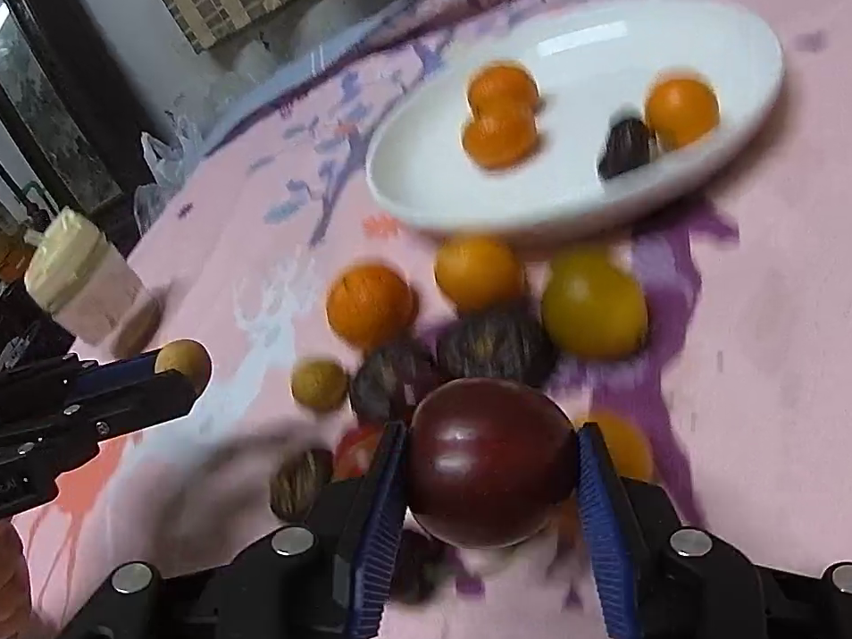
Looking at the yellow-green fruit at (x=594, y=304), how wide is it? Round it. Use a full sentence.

Side to side, the width of the yellow-green fruit at (x=594, y=304) is about 4 centimetres.

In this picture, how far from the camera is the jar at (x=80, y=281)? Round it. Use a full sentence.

Seen from the camera, the jar at (x=80, y=281) lies at a depth of 34 centimetres.

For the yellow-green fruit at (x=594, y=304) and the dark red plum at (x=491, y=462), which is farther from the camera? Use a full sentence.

Given the yellow-green fruit at (x=594, y=304) and the dark red plum at (x=491, y=462), the farther one from the lens is the yellow-green fruit.

